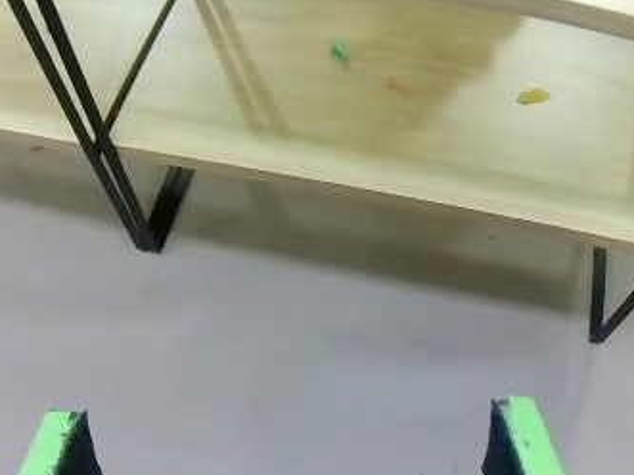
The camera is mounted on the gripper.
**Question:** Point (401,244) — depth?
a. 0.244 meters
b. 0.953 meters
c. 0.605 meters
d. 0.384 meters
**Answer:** c. 0.605 meters

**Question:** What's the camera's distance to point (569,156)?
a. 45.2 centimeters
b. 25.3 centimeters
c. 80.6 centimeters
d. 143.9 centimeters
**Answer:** a. 45.2 centimeters

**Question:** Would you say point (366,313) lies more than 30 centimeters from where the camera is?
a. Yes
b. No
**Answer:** a. Yes

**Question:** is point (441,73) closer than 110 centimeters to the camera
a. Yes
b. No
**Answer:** a. Yes

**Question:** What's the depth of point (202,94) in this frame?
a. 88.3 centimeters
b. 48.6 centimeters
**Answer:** b. 48.6 centimeters

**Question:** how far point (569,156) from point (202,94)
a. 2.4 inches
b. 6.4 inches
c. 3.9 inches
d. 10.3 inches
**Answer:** d. 10.3 inches

